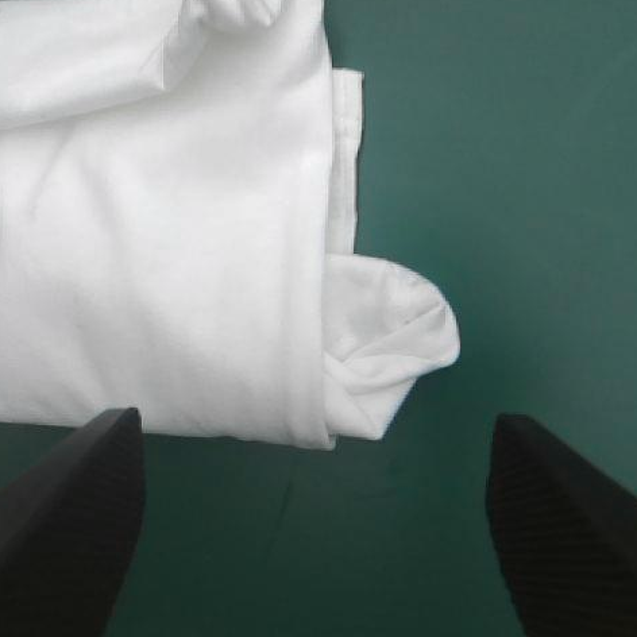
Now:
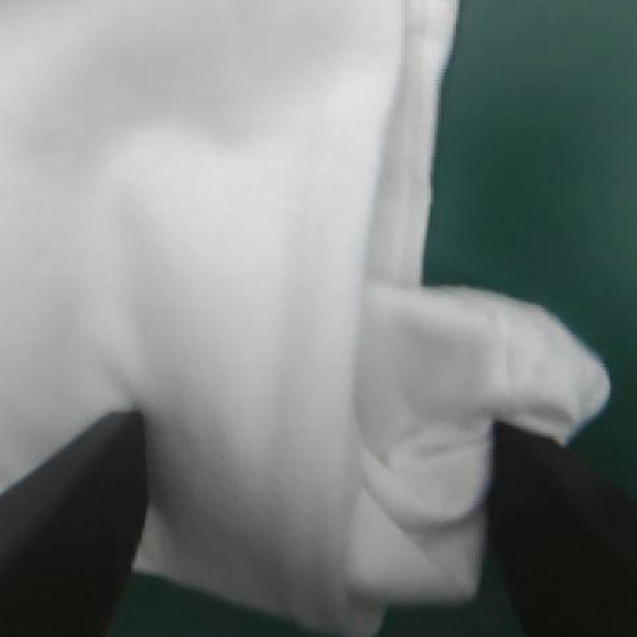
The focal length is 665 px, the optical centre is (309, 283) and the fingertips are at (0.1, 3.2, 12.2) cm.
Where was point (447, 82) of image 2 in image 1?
[360, 158]
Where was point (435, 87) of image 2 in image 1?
[354, 161]
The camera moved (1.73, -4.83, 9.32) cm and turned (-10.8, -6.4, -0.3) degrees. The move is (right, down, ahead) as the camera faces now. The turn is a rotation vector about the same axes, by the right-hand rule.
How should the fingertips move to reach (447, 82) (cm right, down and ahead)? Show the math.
Match in image 1: (360, 158)
Lens distortion: small
With the camera's turn undone = (360, 158) rotated by (10.8, 6.4, 0.3) degrees = (442, 19)
Disparity in y = 19 - 82 = -63 px
Pixels from centre = 19 - 283 = -264 px
Depth = (focal length * move down - pixels from centre * move ahead) / disparity = (665 * (-4.83) - (-264) * 9.32) / (-63) = (-3211.95 - (-2460.48)) / (-63) = -751.47 / (-63) = 11.9 cm
Right of the camera = (x - centre x) * depth / focal length = (447 - 309) * 11.9 / 665 = 2.5 cm
Down from the camera = (y - centre y) * depth / focal length = (82 - 283) * 11.9 / 665 = -3.6 cm
Offset = (right, down, depth) - fingertips = (2.5, -3.6, 11.9) - (0.1, 3.2, 12.2) = (2.4, -6.8, -0.3) cm
Would closing now pinch that exact spot? no
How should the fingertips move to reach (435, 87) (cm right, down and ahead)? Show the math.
Match in image 1: (354, 161)
Lens distortion: small
With the camera's turn undone = (354, 161) rotated by (10.8, 6.4, 0.3) degrees = (435, 23)
Disparity in y = 23 - 87 = -64 px
Pixels from centre = 23 - 283 = -260 px
Depth = (focal length * move down - pixels from centre * move ahead) / disparity = (665 * (-4.83) - (-260) * 9.32) / (-64) = (-3211.95 - (-2423.2)) / (-64) = -788.75 / (-64) = 12.3 cm
Right of the camera = (x - centre x) * depth / focal length = (435 - 309) * 12.3 / 665 = 2.3 cm
Down from the camera = (y - centre y) * depth / focal length = (87 - 283) * 12.3 / 665 = -3.6 cm
Offset = (right, down, depth) - fingertips = (2.3, -3.6, 12.3) - (0.1, 3.2, 12.2) = (2.2, -6.8, 0.1) cm
Would closing now pinch that exact spot? no
